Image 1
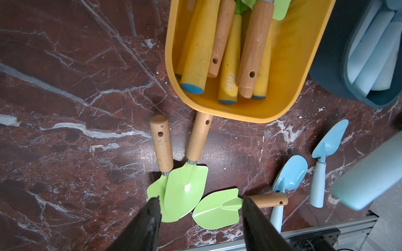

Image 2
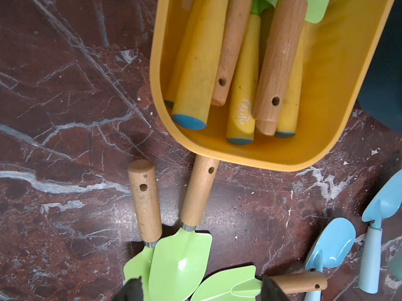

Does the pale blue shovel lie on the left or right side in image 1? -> right
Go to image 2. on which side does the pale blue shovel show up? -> right
